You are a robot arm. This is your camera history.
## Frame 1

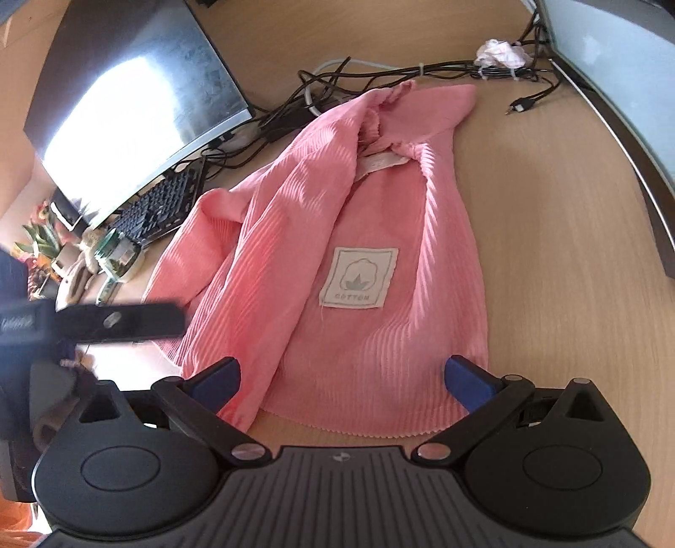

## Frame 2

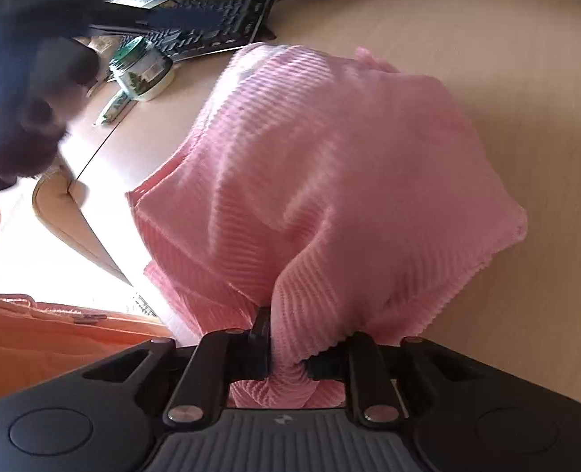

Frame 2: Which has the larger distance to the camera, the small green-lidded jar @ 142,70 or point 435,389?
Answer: The small green-lidded jar @ 142,70
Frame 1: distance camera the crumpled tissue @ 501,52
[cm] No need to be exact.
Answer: Roughly 27 centimeters
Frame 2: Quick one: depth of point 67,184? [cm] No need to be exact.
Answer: Roughly 42 centimeters
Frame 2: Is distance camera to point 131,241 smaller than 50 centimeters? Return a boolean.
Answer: True
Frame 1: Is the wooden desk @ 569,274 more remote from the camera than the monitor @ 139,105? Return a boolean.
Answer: False
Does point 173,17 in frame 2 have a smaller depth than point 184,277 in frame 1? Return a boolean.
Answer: True
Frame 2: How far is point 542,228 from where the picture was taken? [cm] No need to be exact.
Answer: Roughly 14 centimeters
